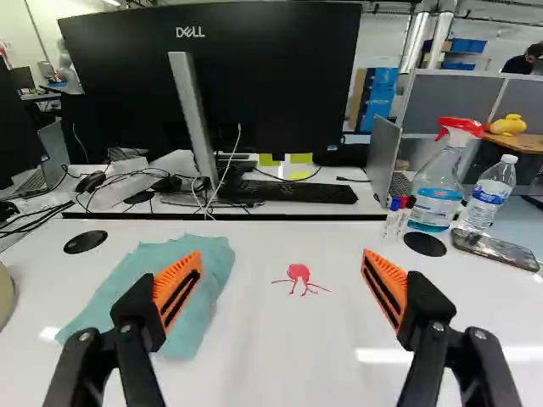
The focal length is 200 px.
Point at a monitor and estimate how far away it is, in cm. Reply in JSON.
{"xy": [264, 76], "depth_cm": 52.0}
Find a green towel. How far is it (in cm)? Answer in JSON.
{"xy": [204, 307], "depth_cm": 32.7}
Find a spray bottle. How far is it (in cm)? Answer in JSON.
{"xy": [434, 195], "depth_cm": 47.8}
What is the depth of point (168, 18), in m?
0.444
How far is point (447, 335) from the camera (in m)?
0.100
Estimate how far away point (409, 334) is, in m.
0.114
